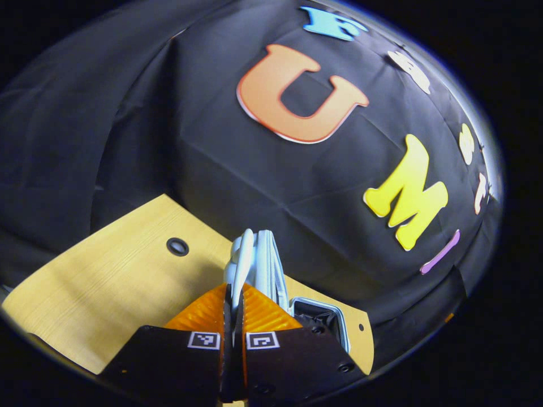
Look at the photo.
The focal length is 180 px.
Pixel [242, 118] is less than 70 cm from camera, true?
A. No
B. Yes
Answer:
B
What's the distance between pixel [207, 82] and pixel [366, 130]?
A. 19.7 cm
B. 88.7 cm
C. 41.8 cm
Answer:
C
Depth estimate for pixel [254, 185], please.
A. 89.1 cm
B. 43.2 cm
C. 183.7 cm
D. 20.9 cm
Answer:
B
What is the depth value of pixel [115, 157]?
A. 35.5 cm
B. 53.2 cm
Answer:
A
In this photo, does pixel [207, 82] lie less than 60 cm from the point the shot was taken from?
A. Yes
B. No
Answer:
A
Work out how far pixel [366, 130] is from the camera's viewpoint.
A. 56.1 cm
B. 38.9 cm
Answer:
B
